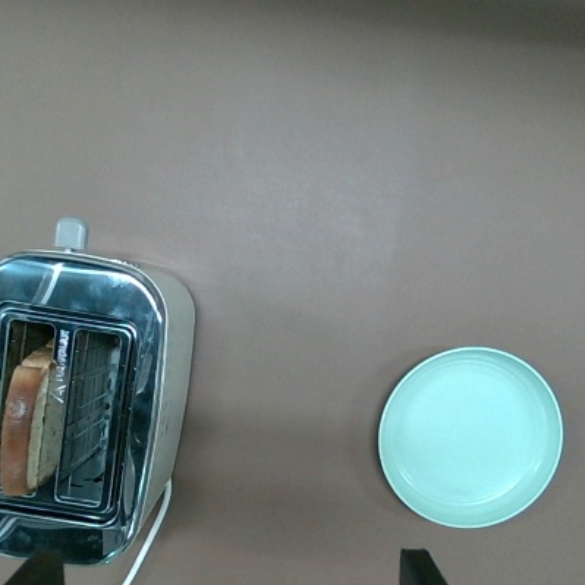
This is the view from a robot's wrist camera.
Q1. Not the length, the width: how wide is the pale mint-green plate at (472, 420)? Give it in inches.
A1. About 7.8 in.

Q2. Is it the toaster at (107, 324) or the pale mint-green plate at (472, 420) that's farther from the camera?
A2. the pale mint-green plate

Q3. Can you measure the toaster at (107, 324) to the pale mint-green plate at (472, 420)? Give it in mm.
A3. About 406 mm.

